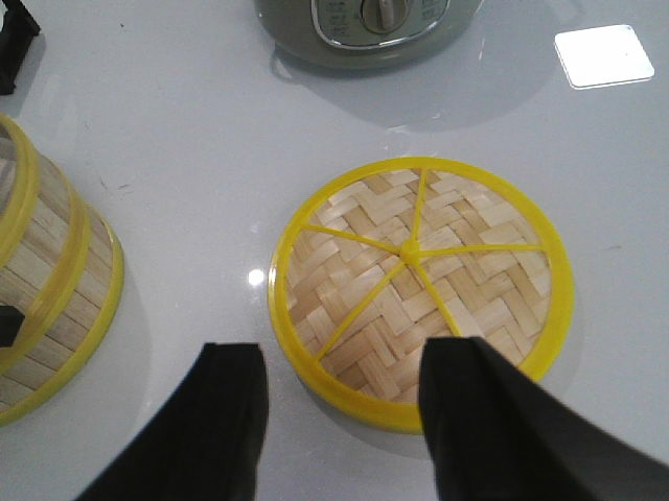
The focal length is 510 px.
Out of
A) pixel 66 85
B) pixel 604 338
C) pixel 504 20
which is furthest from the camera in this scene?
pixel 66 85

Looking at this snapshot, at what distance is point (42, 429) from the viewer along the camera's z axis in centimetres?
38.1

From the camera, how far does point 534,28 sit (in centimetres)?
53.7

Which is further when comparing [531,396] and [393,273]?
[393,273]

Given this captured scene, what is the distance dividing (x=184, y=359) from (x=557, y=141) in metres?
0.36

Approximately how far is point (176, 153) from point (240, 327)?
208 millimetres

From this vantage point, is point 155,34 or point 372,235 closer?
point 372,235

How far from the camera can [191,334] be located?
0.41 meters

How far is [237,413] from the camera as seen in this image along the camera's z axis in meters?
0.08

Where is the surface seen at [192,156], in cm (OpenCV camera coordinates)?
(-13.7, -8.2, 51.0)

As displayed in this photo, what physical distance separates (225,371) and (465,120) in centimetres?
43.8

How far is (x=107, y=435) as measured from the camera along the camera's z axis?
37.1cm

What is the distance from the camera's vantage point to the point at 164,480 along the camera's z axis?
0.224 feet

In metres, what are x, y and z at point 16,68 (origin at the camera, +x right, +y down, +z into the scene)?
(-0.380, -0.205, 0.626)

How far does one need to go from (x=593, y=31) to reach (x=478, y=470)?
1.845 feet

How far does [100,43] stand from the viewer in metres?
0.64

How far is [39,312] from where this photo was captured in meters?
0.34

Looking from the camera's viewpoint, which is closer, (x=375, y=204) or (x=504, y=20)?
(x=375, y=204)

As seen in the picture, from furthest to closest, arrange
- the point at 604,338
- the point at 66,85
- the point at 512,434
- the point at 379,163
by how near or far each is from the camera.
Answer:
the point at 66,85 > the point at 379,163 > the point at 604,338 > the point at 512,434

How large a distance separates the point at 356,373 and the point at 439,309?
0.07 meters

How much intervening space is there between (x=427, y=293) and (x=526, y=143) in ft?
0.63

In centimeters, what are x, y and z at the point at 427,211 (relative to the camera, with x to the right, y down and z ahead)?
(7.4, -2.1, 39.6)

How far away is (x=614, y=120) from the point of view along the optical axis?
45.7cm
